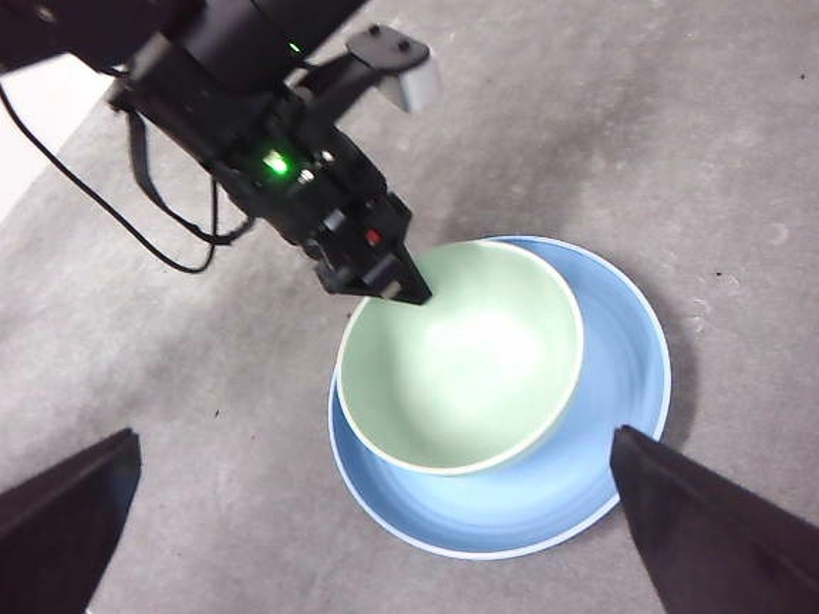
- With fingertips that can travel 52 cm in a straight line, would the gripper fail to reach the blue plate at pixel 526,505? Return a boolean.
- False
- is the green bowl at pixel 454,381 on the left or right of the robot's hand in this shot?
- Right
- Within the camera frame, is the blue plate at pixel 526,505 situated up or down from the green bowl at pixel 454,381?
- Down
